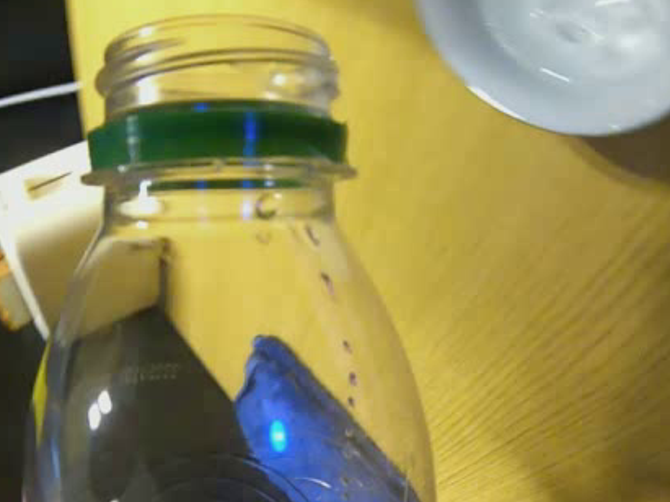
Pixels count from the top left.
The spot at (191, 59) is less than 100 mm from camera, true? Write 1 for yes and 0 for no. 1
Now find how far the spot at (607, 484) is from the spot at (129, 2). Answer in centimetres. 50.1 cm
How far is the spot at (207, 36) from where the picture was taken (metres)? 0.073 m
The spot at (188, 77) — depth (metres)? 0.072 m
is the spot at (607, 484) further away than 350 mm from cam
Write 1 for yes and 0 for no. 0
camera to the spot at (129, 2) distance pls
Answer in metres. 0.379 m
